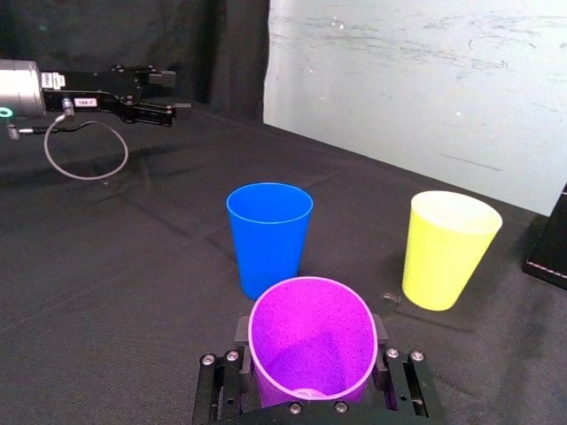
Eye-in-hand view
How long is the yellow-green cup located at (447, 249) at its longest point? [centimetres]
I'd guess 9.5 centimetres.
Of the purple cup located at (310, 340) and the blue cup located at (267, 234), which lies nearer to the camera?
The purple cup is the nearer one.
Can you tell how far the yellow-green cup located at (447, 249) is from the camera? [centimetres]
It's about 24.3 centimetres away.
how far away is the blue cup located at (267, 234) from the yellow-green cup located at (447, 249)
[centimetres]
They're about 12.6 centimetres apart.
